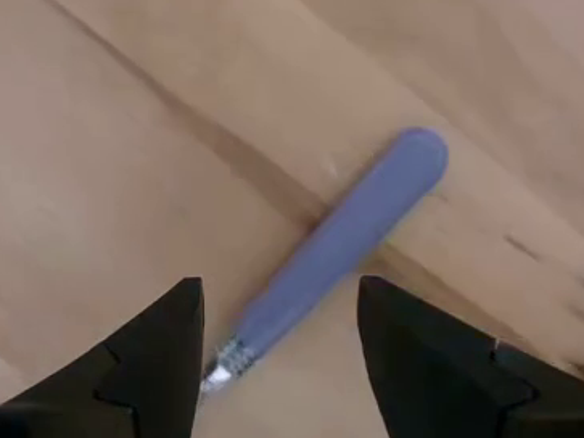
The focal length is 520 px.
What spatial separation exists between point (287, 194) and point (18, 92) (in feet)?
0.297

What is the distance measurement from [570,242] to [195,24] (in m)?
0.149

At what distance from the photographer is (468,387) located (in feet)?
0.231

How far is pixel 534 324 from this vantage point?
0.192m

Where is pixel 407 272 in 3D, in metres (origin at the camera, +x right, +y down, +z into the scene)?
(0.039, 0.018, 0.182)

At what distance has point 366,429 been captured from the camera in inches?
7.17

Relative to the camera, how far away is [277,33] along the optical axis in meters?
0.170

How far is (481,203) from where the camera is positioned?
0.187 metres

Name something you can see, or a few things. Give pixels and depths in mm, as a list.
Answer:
- lilac handle (348,243): 173 mm

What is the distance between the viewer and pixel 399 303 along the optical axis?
9.5 cm

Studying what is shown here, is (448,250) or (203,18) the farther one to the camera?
(448,250)

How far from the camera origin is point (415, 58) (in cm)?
18.0

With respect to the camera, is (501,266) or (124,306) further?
(501,266)

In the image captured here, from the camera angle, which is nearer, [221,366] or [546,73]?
[221,366]

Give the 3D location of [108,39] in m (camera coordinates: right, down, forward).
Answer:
(-0.058, -0.057, 0.159)

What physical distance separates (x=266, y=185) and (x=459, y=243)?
7.0 cm

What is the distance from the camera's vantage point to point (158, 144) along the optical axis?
16.3cm
